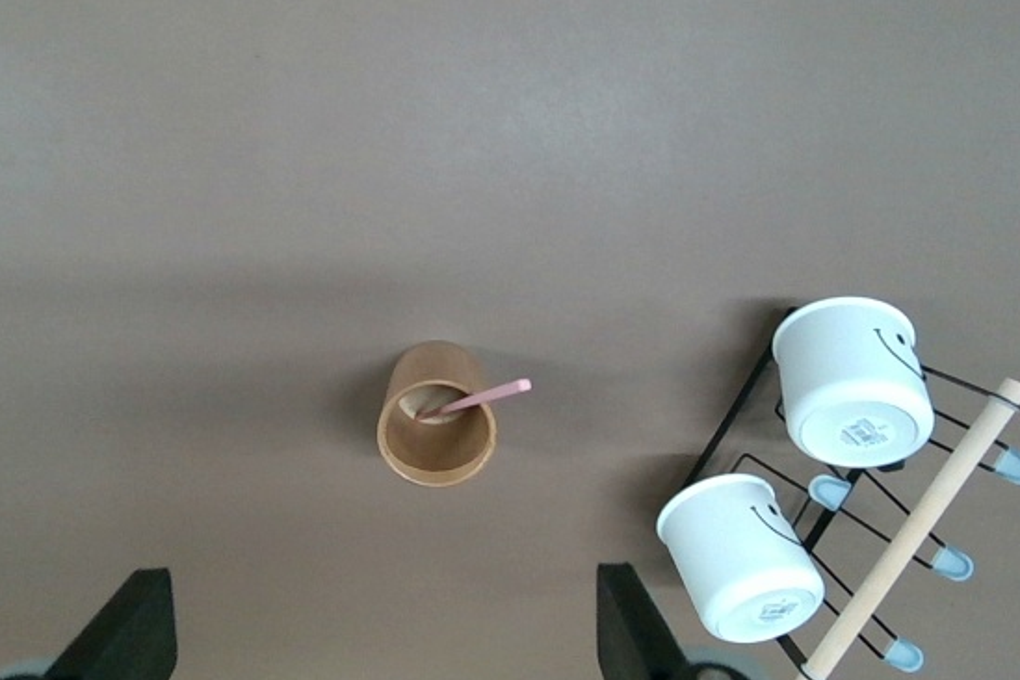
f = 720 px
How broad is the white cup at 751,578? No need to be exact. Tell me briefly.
I'd say 86 mm.

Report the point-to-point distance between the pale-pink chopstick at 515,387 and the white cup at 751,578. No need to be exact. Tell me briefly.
It's about 205 mm.

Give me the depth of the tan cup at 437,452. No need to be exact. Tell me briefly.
Somewhere near 554 mm.

